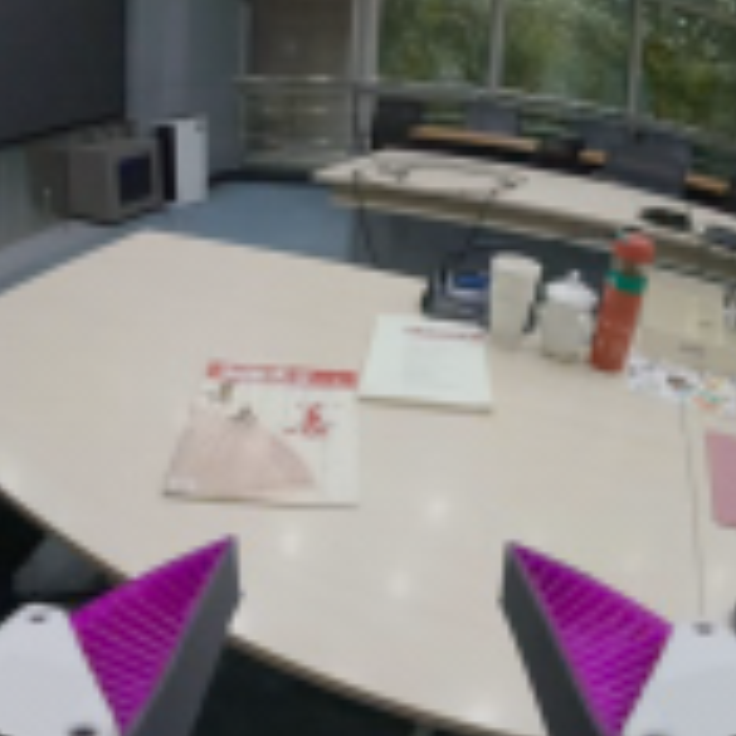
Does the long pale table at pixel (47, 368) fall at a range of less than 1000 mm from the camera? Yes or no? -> yes
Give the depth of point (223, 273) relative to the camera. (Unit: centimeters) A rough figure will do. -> 115
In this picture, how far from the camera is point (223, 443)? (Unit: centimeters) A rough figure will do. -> 64
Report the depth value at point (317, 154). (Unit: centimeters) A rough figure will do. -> 533
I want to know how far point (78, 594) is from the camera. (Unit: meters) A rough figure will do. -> 1.15
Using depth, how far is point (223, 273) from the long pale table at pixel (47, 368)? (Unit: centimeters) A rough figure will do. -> 47
